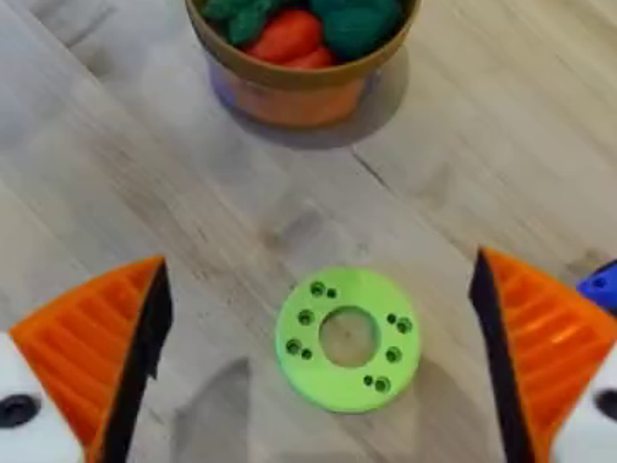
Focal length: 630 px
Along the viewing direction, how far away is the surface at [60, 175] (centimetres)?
42 cm

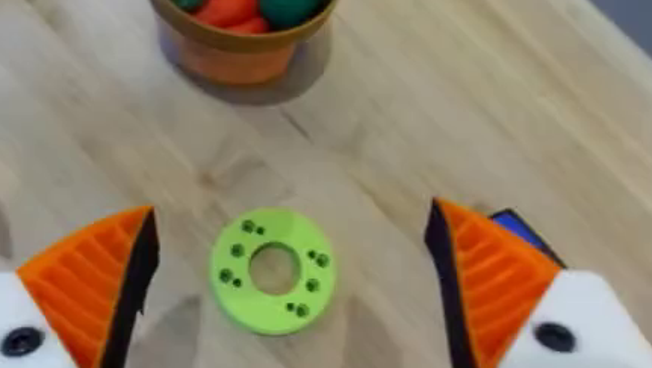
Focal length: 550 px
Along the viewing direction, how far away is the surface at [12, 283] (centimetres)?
13 cm

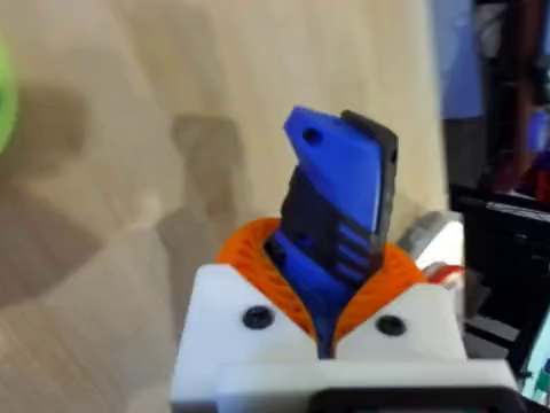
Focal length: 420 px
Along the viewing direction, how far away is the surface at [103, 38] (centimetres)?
18 cm

